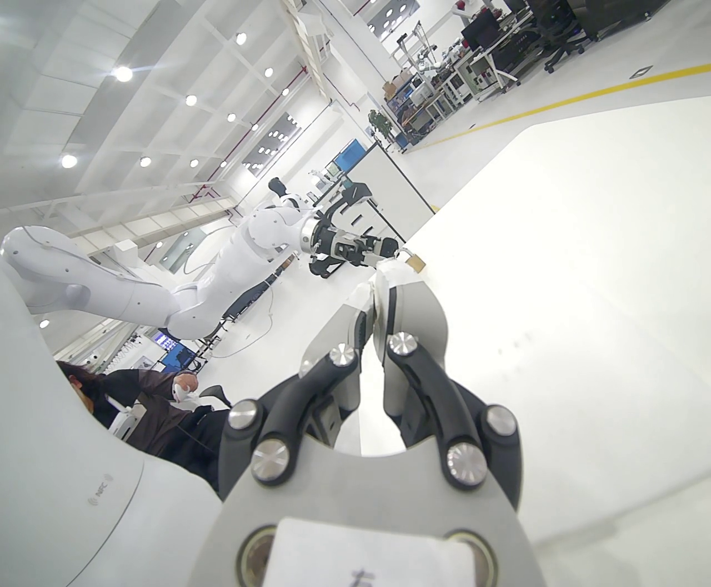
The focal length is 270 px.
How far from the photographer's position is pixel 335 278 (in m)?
3.731

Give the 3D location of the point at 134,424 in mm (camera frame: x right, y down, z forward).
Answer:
(-948, 606, 1013)

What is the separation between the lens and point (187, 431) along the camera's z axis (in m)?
1.050

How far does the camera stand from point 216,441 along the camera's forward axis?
1072 millimetres

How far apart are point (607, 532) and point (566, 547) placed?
0.085 ft

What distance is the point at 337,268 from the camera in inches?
149.24

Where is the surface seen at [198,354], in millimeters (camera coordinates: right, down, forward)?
(-3580, 1651, 5570)

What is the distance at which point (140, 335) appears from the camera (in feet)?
19.344

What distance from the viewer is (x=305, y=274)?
16.395ft

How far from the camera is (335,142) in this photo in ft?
22.023

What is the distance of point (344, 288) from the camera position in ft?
10.679

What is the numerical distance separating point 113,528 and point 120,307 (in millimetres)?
372

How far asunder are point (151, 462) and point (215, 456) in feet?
2.745

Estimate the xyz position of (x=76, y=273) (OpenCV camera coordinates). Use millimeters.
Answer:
(-522, -6, 441)

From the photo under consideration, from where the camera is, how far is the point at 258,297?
241.08 inches
